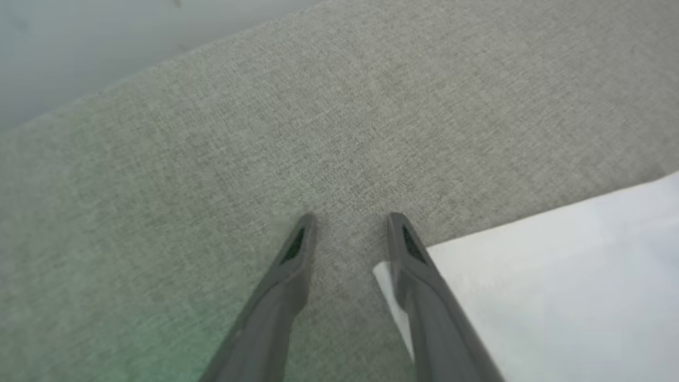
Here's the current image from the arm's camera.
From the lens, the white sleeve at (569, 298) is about 4.2 in away.
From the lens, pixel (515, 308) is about 4.2 in away.
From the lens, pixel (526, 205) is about 4.6 in away.
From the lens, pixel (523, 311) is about 4.2 in away.
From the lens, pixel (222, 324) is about 3.8 in away.
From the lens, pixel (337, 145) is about 4.8 in away.
